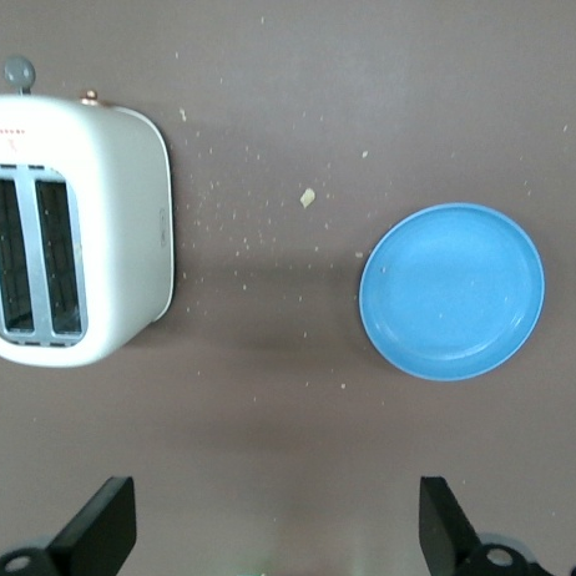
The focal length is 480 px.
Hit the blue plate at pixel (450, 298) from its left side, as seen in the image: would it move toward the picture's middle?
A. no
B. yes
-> A
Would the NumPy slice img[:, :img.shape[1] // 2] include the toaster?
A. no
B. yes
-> B
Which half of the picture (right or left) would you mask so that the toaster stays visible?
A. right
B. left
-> A
